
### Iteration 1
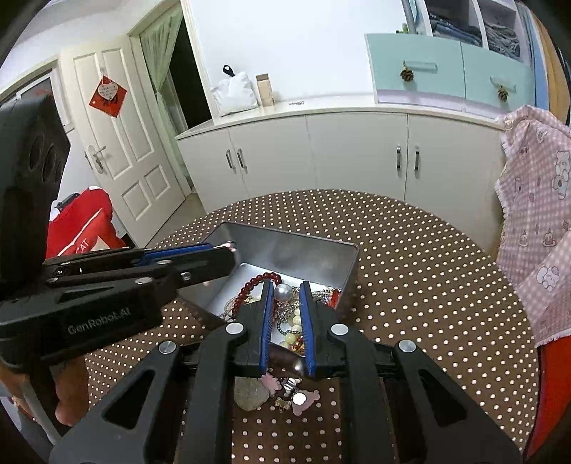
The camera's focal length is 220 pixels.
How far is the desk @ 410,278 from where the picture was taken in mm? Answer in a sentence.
The camera is 194 mm from the desk @ 410,278.
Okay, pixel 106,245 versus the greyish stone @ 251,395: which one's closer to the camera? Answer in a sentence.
The greyish stone @ 251,395 is nearer the lens.
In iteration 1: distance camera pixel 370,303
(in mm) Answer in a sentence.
I'd estimate 187 mm.
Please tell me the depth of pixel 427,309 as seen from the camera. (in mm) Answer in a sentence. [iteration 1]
The camera is 164 mm from pixel 427,309.

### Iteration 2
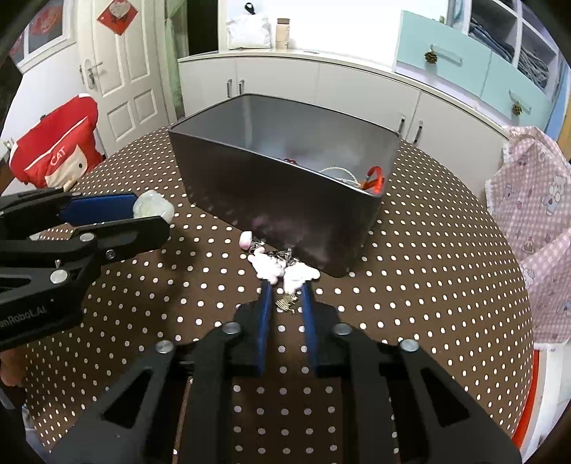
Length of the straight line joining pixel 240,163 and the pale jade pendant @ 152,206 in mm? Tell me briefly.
~58 mm
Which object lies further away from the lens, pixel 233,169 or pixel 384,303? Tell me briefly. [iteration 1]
Pixel 233,169.

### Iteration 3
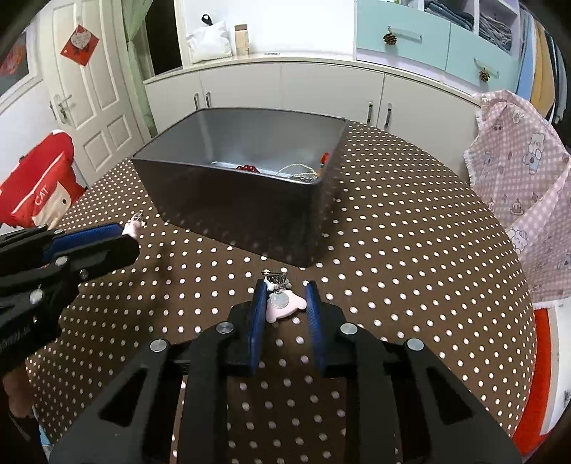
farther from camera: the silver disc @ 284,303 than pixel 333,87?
nope
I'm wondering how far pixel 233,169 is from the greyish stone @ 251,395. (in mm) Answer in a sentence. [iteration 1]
I get 1018 mm.
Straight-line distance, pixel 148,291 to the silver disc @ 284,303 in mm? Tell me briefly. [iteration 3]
96 mm or so.
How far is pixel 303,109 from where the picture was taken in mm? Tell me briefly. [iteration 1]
About 732 mm.
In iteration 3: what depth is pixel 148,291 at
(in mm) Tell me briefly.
Around 131 mm.
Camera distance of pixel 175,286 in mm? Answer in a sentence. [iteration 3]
It's about 134 mm away.
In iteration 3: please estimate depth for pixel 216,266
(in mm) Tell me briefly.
Estimated at 144 mm.
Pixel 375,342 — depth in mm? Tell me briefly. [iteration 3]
Maybe 67 mm.
